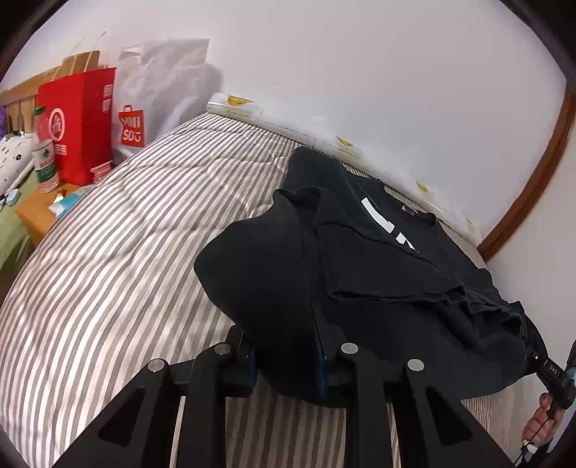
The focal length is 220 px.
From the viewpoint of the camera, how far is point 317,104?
1.380 ft

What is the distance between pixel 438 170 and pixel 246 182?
538 millimetres

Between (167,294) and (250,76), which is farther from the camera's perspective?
(250,76)

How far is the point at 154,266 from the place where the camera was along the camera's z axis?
142 millimetres

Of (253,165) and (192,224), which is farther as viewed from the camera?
(253,165)

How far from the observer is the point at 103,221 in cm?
14.5

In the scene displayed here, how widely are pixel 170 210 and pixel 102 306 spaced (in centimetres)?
10.8

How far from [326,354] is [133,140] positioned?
53.3 centimetres

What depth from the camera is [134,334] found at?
105 mm

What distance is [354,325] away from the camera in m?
0.15

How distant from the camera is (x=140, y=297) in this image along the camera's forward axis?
0.12 m

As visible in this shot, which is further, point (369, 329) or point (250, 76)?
point (250, 76)

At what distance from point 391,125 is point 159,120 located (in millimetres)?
525

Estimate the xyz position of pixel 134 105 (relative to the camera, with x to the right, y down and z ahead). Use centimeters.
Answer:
(-30.4, -28.9, 29.9)

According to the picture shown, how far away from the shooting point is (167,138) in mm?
266

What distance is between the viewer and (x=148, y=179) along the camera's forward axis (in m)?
0.20

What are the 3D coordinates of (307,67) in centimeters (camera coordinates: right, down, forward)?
(5.0, -39.5, 36.1)
